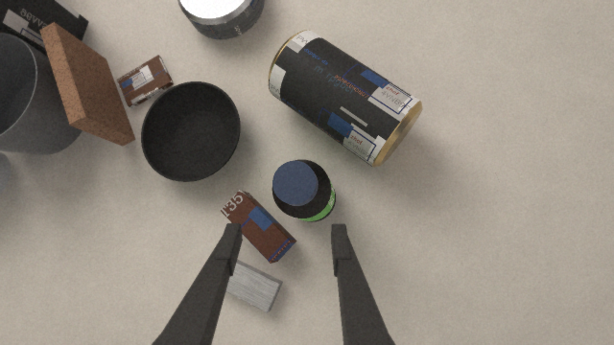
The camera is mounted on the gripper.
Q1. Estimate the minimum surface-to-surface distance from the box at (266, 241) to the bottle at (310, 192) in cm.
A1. 1.5

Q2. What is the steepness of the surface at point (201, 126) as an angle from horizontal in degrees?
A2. 0

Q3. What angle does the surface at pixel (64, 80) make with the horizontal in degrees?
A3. 0

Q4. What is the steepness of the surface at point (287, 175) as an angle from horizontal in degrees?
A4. 0

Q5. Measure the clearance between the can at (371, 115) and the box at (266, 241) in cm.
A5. 8.5

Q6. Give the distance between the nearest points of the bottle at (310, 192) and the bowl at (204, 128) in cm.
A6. 5.8

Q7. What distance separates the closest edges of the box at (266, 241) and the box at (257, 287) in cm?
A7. 1.4

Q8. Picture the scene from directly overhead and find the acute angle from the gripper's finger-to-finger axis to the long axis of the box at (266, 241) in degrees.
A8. 44

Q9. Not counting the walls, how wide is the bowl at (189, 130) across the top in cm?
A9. 9.5

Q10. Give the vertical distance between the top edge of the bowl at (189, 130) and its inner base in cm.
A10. 2.2

